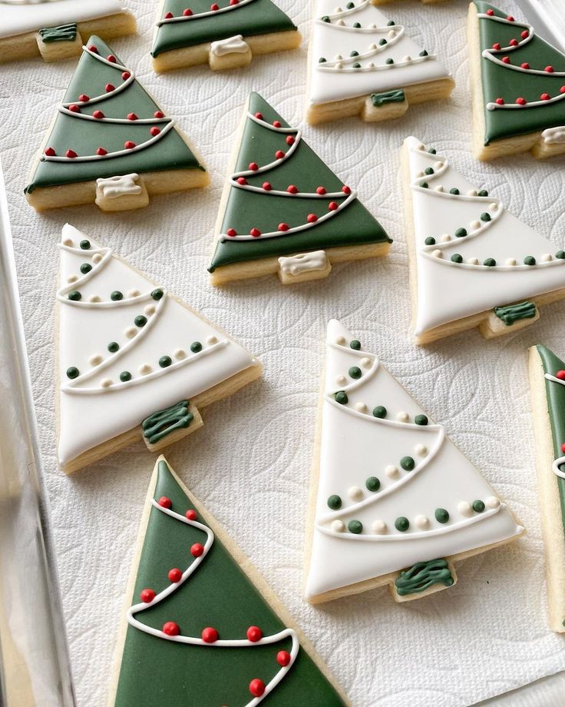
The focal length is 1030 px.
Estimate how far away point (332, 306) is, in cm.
38.0
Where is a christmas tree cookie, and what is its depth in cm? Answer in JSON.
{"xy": [389, 488], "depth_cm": 33.5}
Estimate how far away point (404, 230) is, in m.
0.397
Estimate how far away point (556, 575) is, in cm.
33.2
